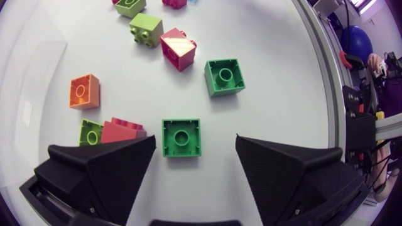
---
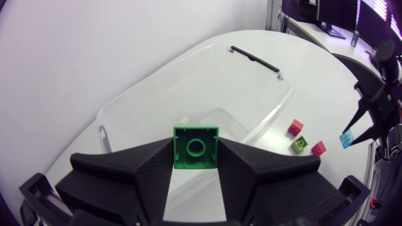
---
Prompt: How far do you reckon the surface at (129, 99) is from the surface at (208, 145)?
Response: About 6.8 in.

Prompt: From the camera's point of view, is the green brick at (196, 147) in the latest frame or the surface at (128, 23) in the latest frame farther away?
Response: the surface at (128, 23) in the latest frame

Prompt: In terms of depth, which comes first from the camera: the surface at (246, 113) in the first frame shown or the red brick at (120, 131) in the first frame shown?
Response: The red brick at (120, 131) in the first frame shown sits closer.

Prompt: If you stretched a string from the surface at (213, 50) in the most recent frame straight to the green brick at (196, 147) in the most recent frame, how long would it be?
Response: Just about 8.4 in.

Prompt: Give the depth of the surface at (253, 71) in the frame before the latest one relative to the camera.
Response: Looks like 6.2 in.

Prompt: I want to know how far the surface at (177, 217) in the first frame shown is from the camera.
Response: The surface at (177, 217) in the first frame shown sits about 4.5 in away.

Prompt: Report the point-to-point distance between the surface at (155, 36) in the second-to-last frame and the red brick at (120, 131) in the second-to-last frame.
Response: Around 4.0 in, point to point.

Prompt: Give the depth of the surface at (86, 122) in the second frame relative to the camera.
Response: Close to 16.6 in.

